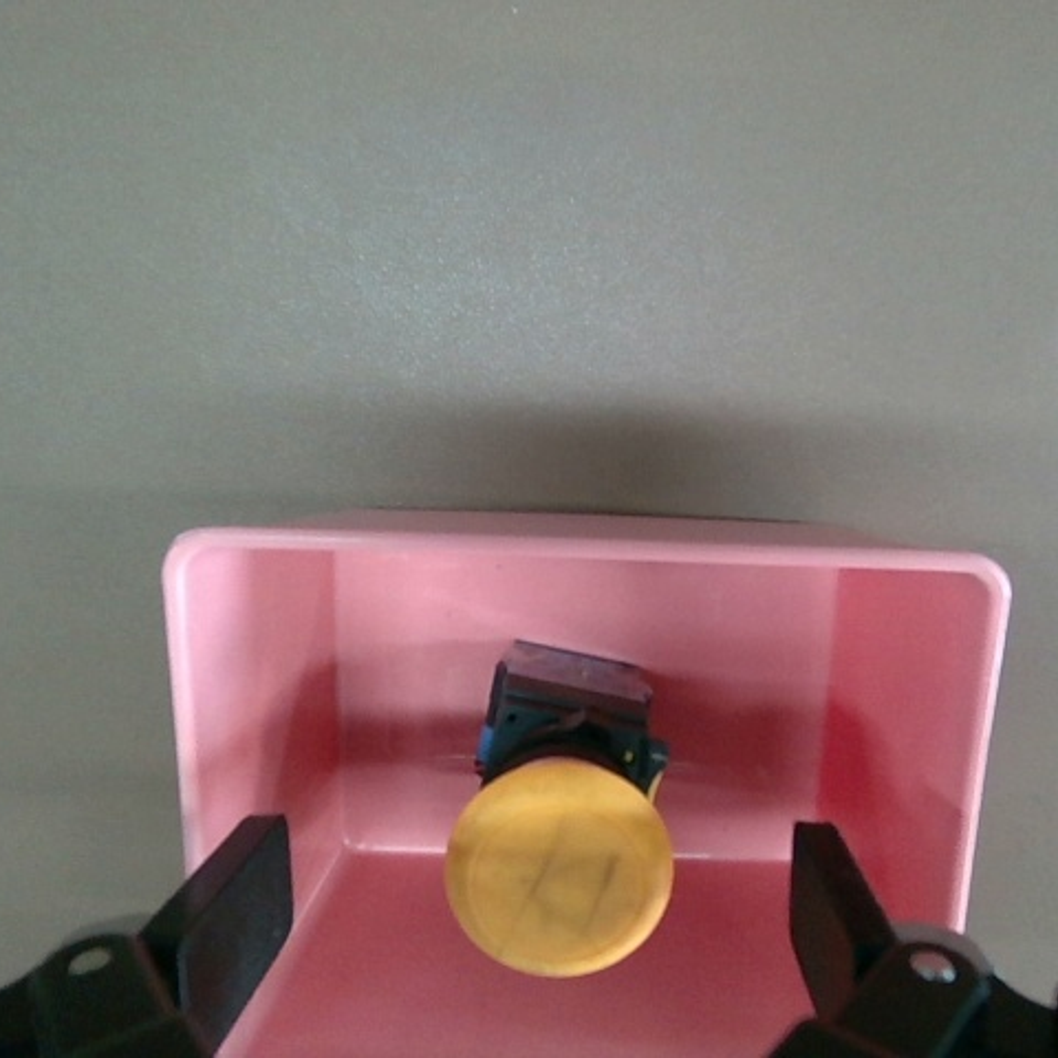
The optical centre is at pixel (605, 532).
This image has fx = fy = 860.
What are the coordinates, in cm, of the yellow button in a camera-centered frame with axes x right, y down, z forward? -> (-0.8, 5.4, 14.2)
